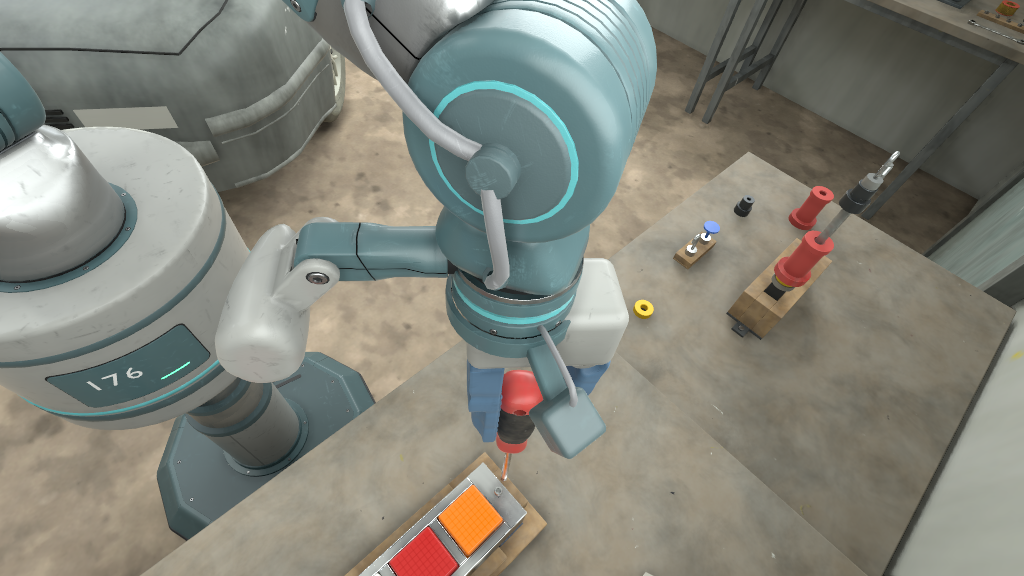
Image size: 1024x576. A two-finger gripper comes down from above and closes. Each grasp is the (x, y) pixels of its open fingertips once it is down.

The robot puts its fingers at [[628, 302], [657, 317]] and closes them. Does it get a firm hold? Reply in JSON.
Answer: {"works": true}

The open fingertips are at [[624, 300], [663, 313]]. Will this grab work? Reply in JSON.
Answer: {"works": true}

